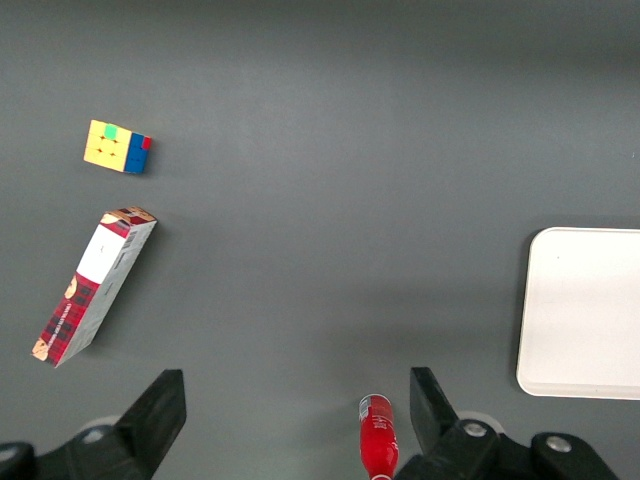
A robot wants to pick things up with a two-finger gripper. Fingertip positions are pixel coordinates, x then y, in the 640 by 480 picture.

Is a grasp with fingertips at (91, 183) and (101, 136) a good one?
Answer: No

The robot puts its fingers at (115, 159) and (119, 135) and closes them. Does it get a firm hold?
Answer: No

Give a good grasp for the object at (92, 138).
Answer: [[111, 170], [124, 123]]

